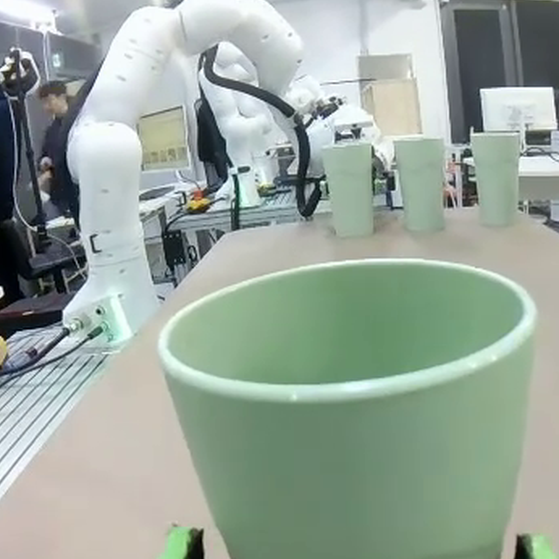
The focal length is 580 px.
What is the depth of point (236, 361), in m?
0.164
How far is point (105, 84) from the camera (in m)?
0.890
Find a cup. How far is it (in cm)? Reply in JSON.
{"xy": [354, 435], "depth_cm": 10.0}
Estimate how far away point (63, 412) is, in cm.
81.1
